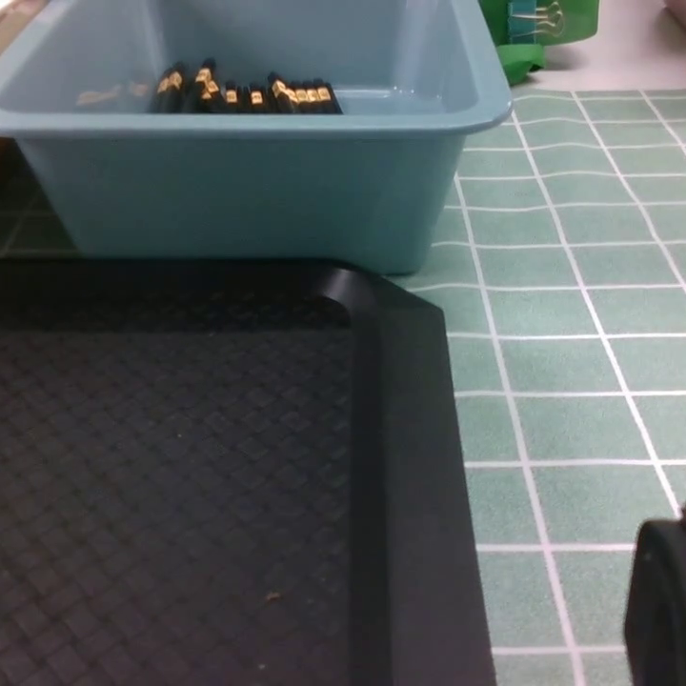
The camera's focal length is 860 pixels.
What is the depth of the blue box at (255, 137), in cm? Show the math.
True span ≈ 18.3 cm
Edge pixels: (10, 137), (467, 137)
Apparent span = 467 − 10 = 457 px
Depth = focal length × true span ÷ apparent span = 860 × 18.3 ÷ 457 = 34.4 cm
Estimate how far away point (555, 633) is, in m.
0.27
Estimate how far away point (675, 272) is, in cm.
42.8
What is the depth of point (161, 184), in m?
0.37
